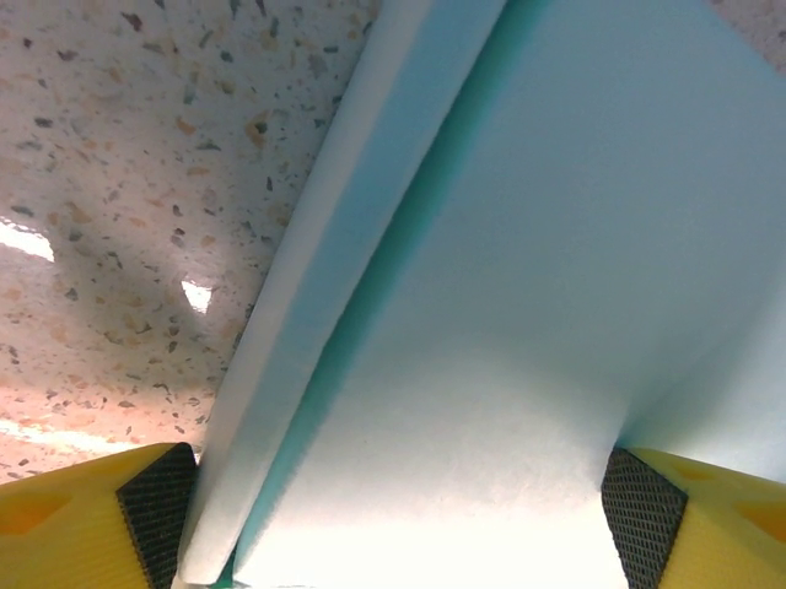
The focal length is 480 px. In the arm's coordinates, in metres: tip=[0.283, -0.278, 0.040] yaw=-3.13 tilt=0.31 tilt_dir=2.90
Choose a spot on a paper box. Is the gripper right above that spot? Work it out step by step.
Paper box: at (528, 308)
Where the gripper would land: (399, 469)
Error right in the picture ≈ 0.017 m
Error up in the picture ≈ 0.039 m
Picture right, in the arm's axes = (cos(yaw), sin(yaw)) = (cos(-3.13), sin(-3.13)) = (-1.000, -0.012)
Picture up, in the arm's axes = (-sin(yaw), cos(yaw)) = (0.012, -1.000)
Move = error right × picture right + error up × picture up = 0.017 × (-1.000, -0.012) + 0.039 × (0.012, -1.000) = (-0.017, -0.039) m
Goal = tip + move = (0.283, -0.278) + (-0.017, -0.039) = (0.266, -0.317) m
Distance to move = √((-0.017)² + (-0.039)²) = 0.043 m
Lined up (within 0.02 m)? 0.043 ≥ 0.02, so no
